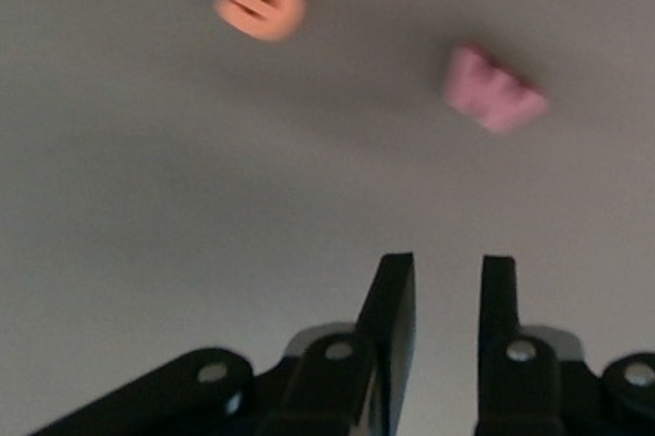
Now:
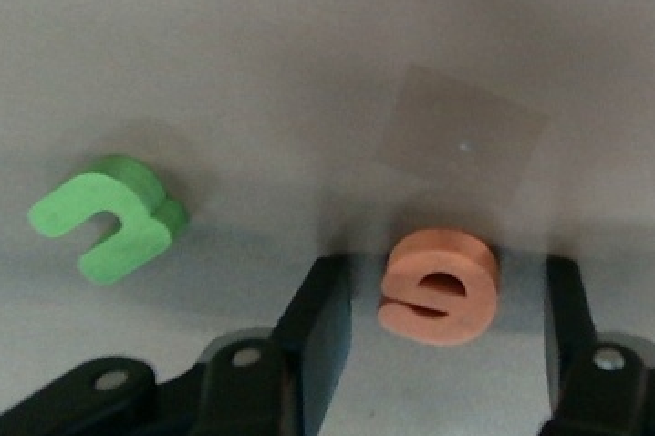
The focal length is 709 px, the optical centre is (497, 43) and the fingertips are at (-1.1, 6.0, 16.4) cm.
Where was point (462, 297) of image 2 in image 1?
[275, 9]
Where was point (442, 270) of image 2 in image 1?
out of view
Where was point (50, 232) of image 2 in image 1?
out of view
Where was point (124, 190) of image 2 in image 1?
out of view
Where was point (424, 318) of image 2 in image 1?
[249, 16]
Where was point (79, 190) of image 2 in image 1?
out of view
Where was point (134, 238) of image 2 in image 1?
out of view
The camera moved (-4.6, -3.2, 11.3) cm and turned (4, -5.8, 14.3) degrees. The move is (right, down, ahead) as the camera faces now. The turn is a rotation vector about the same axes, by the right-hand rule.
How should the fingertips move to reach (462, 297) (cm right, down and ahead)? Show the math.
In image 1: (275, 9)
Lens distortion: small
Without the rotation = (275, 9) rotated by (-4, 5.8, -14.3) degrees = (355, 104)
Parallax in y = 104 - 297 = -193 px
Pixels from centre = 104 - 43 = 61 px
Depth = (focal length · move down - pixels from centre · move ahead) / parallax = (709 · (-3.2) - 61 · 11.3) / (-193) = (-2268.8 - 689.3) / (-193) = -2958.1 / (-193) = 15.3 cm
Right of the camera = (x - centre x) · depth / focal length = (462 - 497) · 15.3 / 709 = -0.8 cm
Down from the camera = (y - centre y) · depth / focal length = (297 - 43) · 15.3 / 709 = 5.5 cm
Offset = (right, down, depth) - fingertips = (-0.8, 5.5, 15.3) - (-1.1, 6.0, 16.4) = (0.3, -0.5, -1.1) cm
Between the fingers? yes
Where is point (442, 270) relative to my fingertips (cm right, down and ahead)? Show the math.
In image 1: out of view, so can't triangulate
Depth ≈ 14.8 cm
Right of the camera = (x - centre x) · depth / focal length = (442 - 497) · 14.8 / 709 = -1.1 cm
Down from the camera = (y - centre y) · depth / focal length = (270 - 43) · 14.8 / 709 = 4.7 cm
Offset = (right, down, depth) - fingertips = (-1.1, 4.7, 14.8) - (-1.1, 6.0, 16.4) = (0.0, -1.3, -1.6) cm
Between the fingers? maybe
